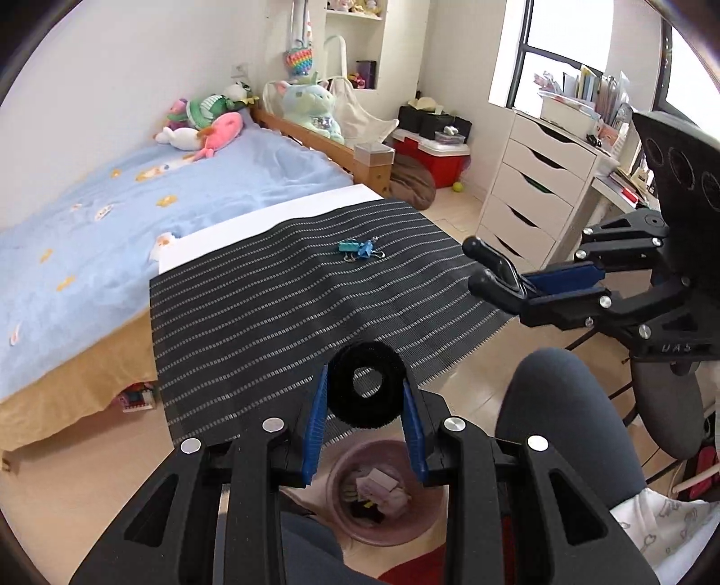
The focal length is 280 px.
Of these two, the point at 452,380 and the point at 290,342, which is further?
the point at 452,380

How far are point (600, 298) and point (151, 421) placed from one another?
95.7 centimetres

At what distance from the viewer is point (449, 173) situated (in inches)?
60.73

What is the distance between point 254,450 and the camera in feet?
0.213

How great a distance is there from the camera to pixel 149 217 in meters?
0.540

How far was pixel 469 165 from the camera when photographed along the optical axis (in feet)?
5.059

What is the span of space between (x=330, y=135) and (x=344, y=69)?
21.69 inches

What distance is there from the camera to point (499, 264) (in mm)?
142

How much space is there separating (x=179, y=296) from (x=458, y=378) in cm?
76.7

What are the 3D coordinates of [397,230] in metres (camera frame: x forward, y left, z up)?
(0.402, -0.050, 0.112)

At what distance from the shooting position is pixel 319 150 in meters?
0.670

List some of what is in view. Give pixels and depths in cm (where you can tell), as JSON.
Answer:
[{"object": "pink bin", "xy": [418, 526], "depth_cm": 38.0}, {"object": "striped mat", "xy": [270, 315], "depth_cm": 28.5}, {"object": "black ring", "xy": [368, 389]}]

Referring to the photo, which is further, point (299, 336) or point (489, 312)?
point (489, 312)

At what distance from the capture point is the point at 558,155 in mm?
640

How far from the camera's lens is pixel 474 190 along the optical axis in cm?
160.1

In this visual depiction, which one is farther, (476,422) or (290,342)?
(476,422)

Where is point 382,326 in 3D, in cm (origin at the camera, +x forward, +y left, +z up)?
(28.6, -2.0, -2.2)

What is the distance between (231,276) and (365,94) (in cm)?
151.6
